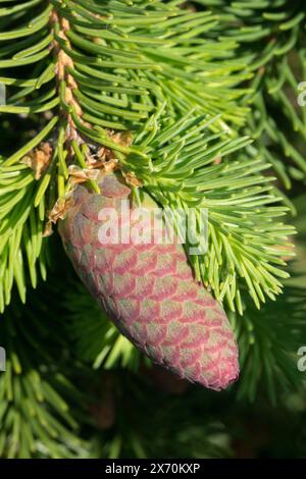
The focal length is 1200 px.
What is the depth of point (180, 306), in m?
0.30
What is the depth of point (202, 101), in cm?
34.5
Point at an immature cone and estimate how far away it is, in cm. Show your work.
Location: (149, 291)
Edge pixels: (73, 194), (228, 383)
Apparent size = √((228 − 73)² + (383 − 194)²) = 244 px
True size ≈ 6.2 cm
Distance from the camera = focal length × true size ÷ apparent size = 1200 × 6.2 ÷ 244 = 30.5 cm
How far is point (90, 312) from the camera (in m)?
0.38
